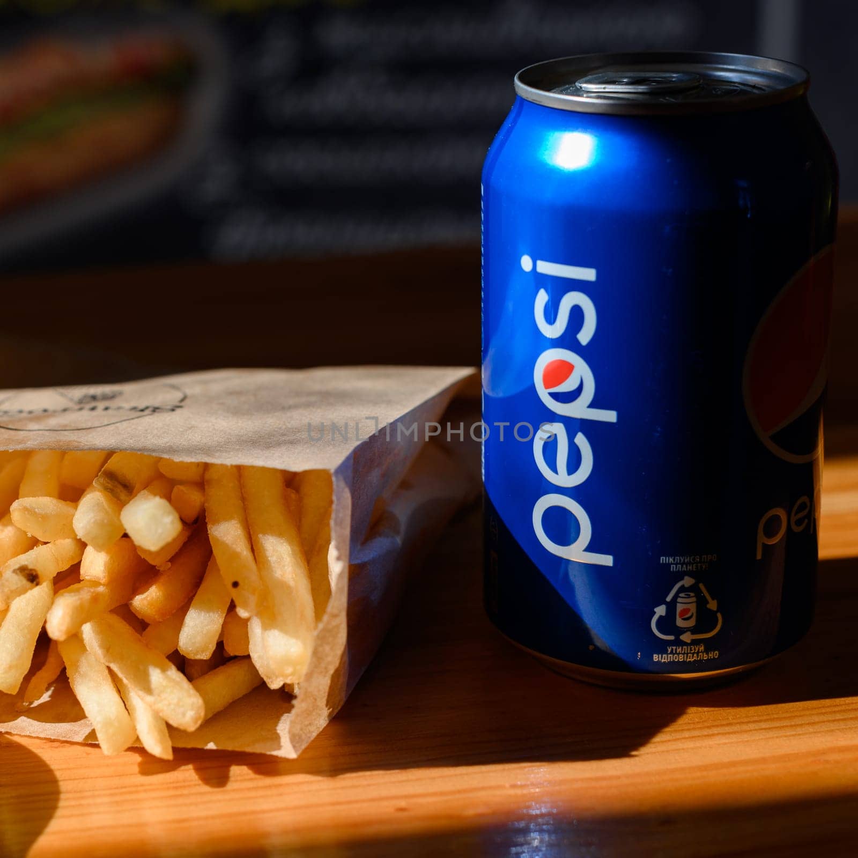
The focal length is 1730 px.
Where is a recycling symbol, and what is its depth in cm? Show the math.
Pixel: (686, 612)
Edges: (653, 633), (710, 596)
Size in the image = sqrt((710 - 653)^2 + (633 - 596)^2) = 68 px
Actual size ≈ 1.3 cm
Depth = focal length * actual size / size in the image = 1730 * 1.3 / 68 = 33.1 cm
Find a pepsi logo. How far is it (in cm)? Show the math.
Pixel: (792, 364)
Edges: (776, 455), (825, 249)
Size in the image = sqrt((825 - 776)^2 + (455 - 249)^2) = 212 px
Actual size ≈ 3.9 cm
Depth = focal length * actual size / size in the image = 1730 * 3.9 / 212 = 31.8 cm
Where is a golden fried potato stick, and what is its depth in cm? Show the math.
Pixel: (280, 576)
Edges: (263, 467), (294, 684)
Size in the image = sqrt((294 - 263)^2 + (684 - 467)^2) = 219 px
Actual size ≈ 4.0 cm
Depth = focal length * actual size / size in the image = 1730 * 4.0 / 219 = 31.6 cm
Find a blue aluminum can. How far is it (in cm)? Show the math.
Pixel: (654, 362)
Edges: (645, 684), (667, 53)
Size in the image = sqrt((667 - 645)^2 + (684 - 53)^2) = 631 px
Actual size ≈ 11.5 cm
Depth = focal length * actual size / size in the image = 1730 * 11.5 / 631 = 31.5 cm
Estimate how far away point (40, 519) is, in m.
0.32
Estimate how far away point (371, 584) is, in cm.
34.1
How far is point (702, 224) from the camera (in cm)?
30.0
